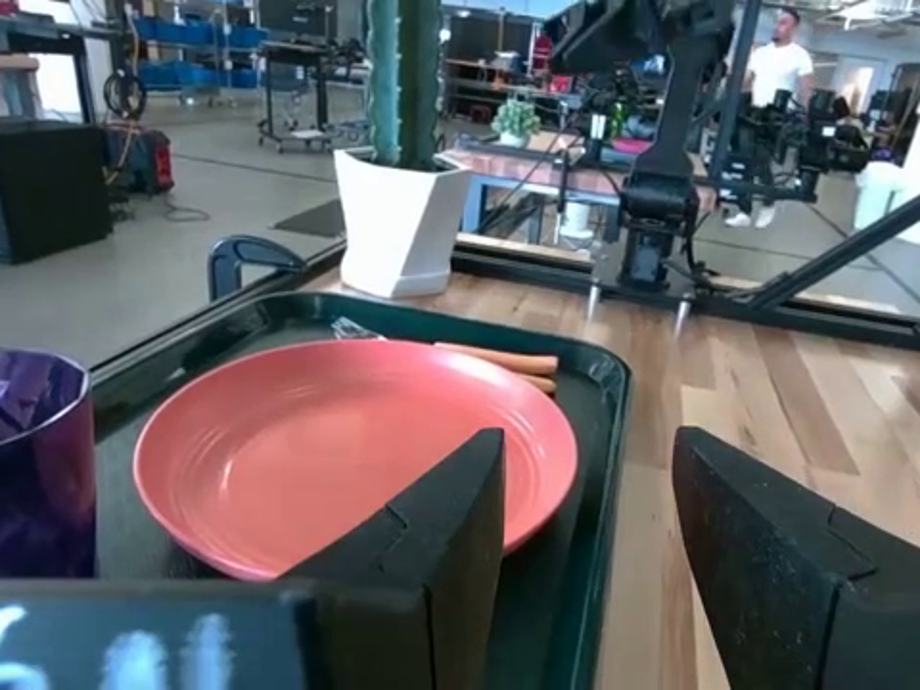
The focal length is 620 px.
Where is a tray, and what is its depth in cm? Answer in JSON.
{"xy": [556, 574], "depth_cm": 33.4}
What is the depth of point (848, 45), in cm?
404.7
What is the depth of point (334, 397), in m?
0.455
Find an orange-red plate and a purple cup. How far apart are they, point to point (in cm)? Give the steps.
Orange-red plate: at (299, 434), depth ≈ 41.3 cm
Purple cup: at (6, 395), depth ≈ 25.5 cm
Difference in the image plane ≈ 7.1 cm
Depth difference = 41.3 − 25.5 = 15.8 cm
Straight-line distance = √(difference in the image plane² + depth difference²) = √(7.1² + 15.8²) = 17.3 cm
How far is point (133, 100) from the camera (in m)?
4.164
